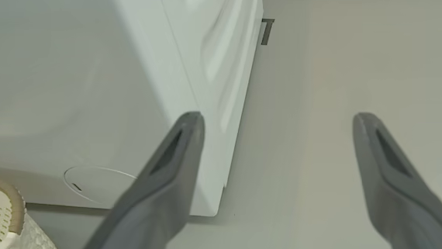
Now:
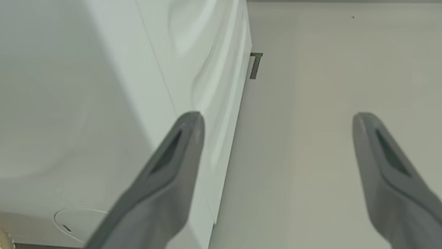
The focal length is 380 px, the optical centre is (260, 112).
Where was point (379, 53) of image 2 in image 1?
[395, 19]
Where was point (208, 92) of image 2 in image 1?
[217, 57]
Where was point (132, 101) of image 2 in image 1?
[139, 51]
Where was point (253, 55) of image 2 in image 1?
[265, 21]
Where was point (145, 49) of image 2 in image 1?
out of view
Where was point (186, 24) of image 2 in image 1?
out of view
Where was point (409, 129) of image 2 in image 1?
[424, 97]
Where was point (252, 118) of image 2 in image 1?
[263, 84]
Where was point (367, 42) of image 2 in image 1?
[383, 8]
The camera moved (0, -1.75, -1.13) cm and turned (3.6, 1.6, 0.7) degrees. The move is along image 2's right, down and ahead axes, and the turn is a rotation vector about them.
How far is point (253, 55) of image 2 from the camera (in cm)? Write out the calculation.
Match in image 1: (265, 21)
Lens distortion: small
Corrected for the turn = (265, 21) rotated by (-3.6, -1.6, -0.7) degrees = (253, 46)
Disparity in y = 46 − 55 = -9 px, too small to triangulate
Estimated depth ≈ 83.9 cm
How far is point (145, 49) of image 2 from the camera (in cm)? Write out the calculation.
Match in image 1: out of view, so can't triangulate
Estimated depth ≈ 31.0 cm
